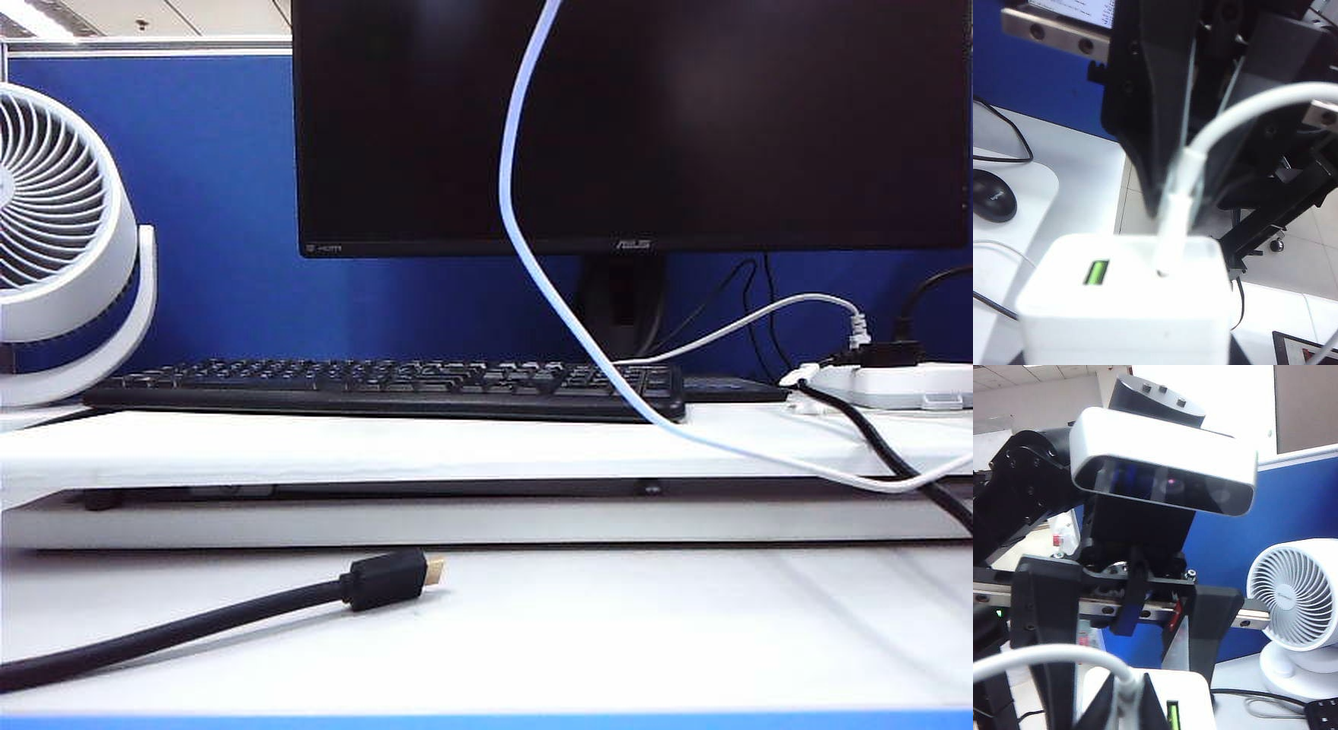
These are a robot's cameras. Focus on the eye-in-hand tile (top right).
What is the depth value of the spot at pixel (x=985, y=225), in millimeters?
523
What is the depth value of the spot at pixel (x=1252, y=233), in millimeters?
494
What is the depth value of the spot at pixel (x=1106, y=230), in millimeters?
644
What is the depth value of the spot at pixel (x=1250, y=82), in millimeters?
118
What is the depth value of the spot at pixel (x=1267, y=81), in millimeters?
115
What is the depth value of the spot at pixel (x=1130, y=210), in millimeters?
1431
